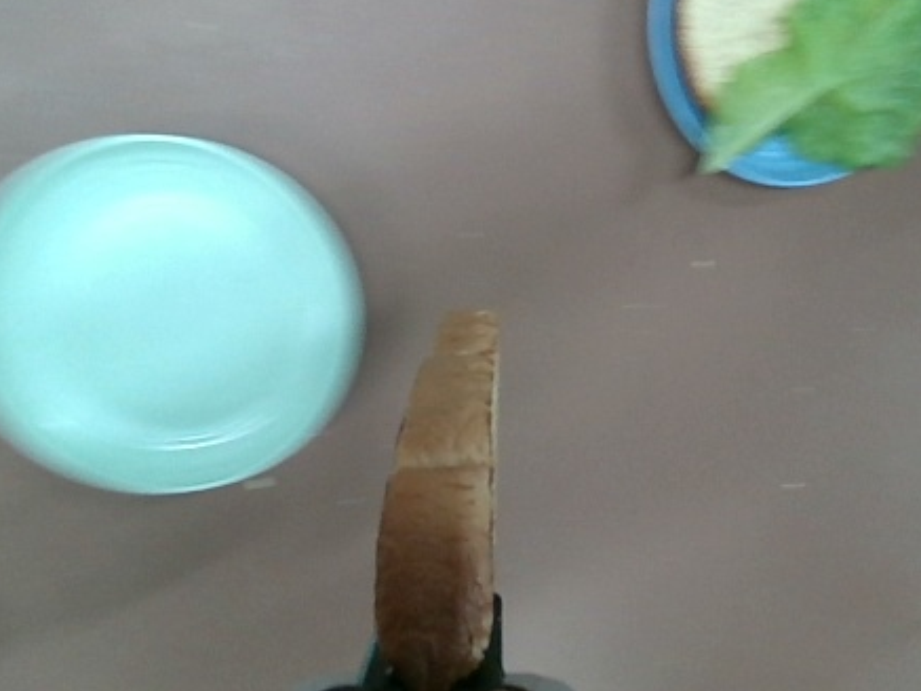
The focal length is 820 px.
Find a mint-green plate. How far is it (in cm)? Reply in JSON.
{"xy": [154, 295], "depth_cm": 44.9}
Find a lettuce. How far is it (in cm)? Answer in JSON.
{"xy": [856, 85], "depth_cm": 48.3}
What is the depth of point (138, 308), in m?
0.449
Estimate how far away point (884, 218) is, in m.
0.561
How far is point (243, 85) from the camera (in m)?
0.438
